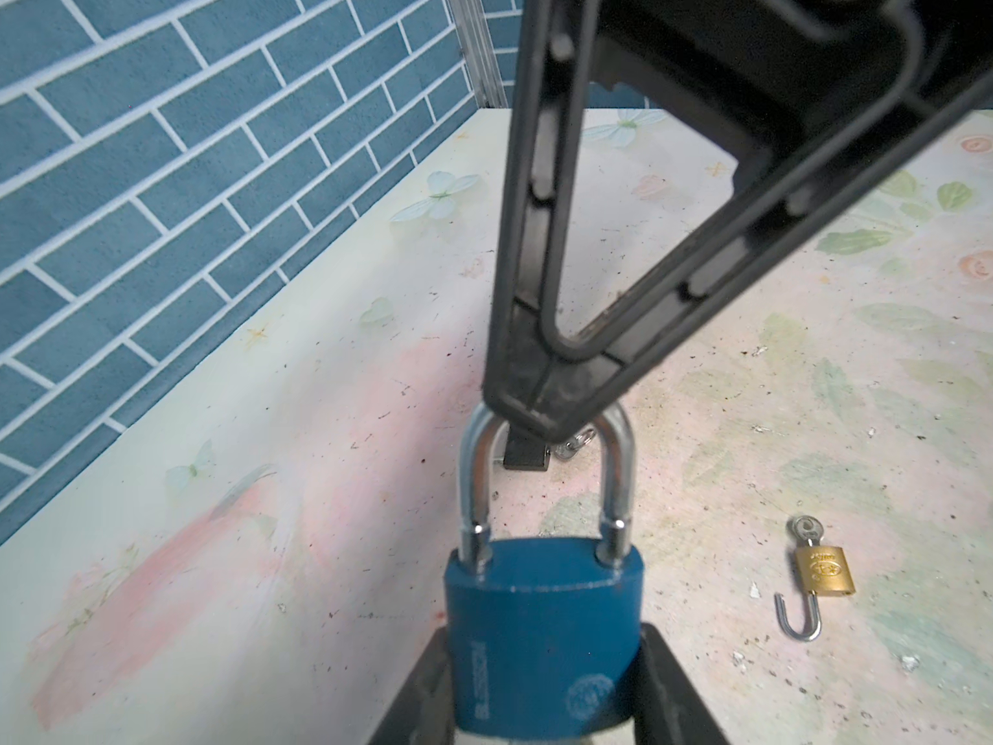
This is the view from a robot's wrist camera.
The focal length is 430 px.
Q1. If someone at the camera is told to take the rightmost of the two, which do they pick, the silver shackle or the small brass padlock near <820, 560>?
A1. the small brass padlock

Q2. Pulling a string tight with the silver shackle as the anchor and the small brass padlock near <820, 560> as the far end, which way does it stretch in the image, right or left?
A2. right

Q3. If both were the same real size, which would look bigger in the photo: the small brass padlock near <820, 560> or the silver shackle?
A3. the silver shackle

